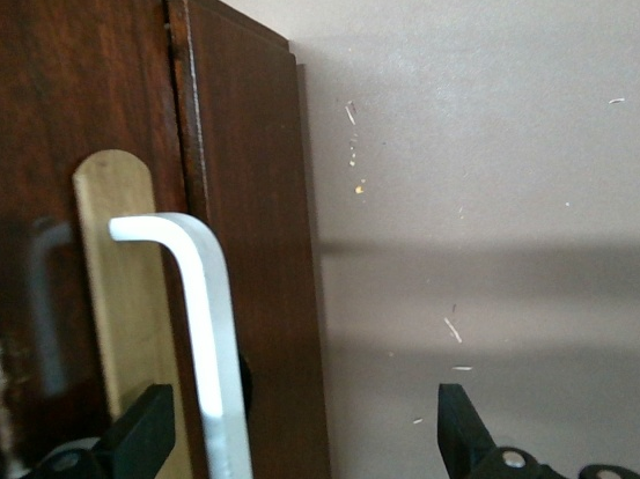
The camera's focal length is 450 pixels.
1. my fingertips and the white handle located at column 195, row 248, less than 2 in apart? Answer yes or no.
No.
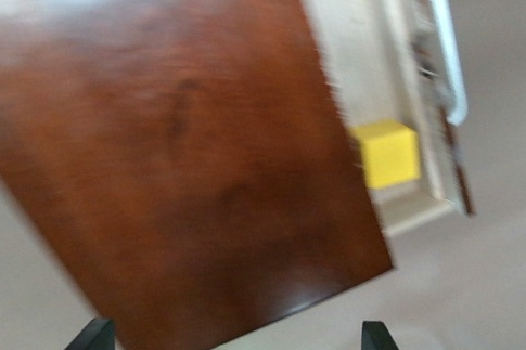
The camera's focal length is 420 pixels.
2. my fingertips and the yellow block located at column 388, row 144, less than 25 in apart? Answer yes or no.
Yes.
